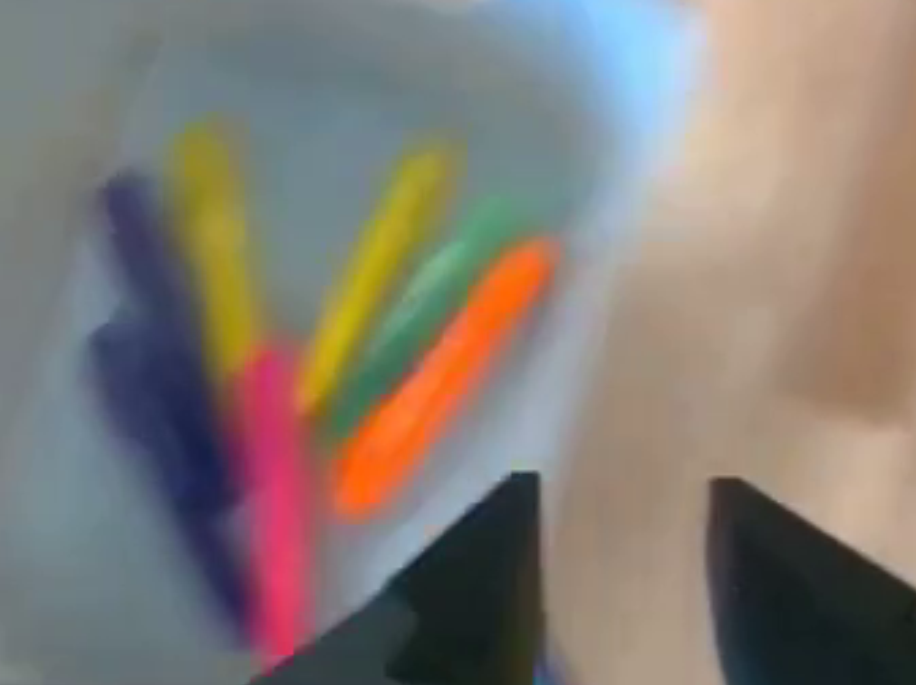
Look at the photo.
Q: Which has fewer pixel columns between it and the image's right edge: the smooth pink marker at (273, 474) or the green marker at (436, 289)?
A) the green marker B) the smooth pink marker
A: A)
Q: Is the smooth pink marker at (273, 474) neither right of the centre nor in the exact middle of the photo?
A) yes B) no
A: A)
